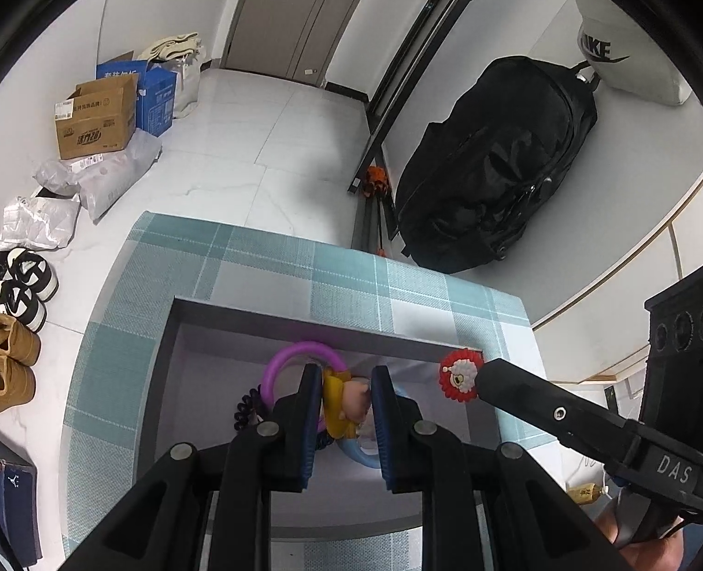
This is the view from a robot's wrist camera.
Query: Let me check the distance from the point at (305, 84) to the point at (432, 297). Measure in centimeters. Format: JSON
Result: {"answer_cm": 225.9}
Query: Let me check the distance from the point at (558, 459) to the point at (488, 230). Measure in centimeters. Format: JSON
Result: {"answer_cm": 34.2}
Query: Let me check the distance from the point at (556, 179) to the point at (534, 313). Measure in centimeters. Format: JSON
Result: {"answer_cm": 21.7}
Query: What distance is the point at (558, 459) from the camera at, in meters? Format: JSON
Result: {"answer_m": 0.207}
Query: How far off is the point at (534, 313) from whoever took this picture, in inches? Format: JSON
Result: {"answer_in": 15.4}
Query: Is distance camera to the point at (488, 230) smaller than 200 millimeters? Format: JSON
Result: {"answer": false}
